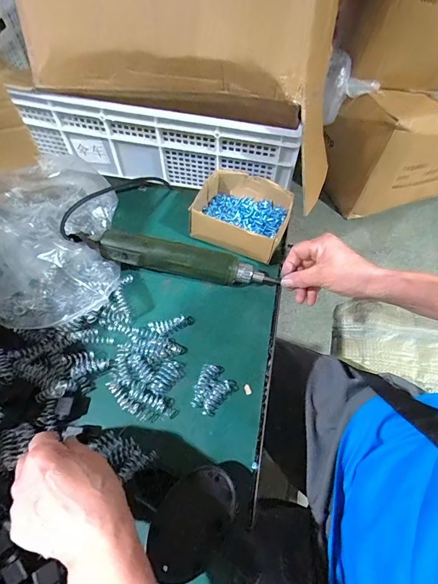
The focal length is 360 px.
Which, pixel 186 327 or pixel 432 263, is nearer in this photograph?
pixel 186 327

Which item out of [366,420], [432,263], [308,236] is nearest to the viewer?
[366,420]

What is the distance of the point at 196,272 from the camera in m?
0.47

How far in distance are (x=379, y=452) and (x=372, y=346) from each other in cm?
23.6

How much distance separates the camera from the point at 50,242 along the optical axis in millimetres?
440

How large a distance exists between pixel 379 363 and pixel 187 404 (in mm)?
357

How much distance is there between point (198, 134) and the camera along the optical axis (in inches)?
35.12

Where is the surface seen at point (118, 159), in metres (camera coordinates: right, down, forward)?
(-0.283, -0.372, 1.012)

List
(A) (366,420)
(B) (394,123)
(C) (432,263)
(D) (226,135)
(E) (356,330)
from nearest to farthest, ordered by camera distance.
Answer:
(A) (366,420), (E) (356,330), (D) (226,135), (B) (394,123), (C) (432,263)

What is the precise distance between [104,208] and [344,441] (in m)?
0.45

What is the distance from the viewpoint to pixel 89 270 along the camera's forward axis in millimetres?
453

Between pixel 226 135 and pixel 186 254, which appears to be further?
pixel 226 135

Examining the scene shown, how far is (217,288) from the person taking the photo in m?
0.49

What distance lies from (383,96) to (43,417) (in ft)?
4.36

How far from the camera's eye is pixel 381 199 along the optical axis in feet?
4.39

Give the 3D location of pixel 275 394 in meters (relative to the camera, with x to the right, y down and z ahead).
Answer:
(0.090, 0.162, 0.555)

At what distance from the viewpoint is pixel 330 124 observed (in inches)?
48.41

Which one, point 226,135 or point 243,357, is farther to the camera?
point 226,135

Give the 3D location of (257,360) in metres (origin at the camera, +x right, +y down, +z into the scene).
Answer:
(0.048, 0.086, 0.446)

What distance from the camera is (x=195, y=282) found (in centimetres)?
48.6

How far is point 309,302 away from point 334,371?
0.11 metres

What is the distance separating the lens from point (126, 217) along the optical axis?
598 mm

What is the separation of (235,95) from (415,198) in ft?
3.01
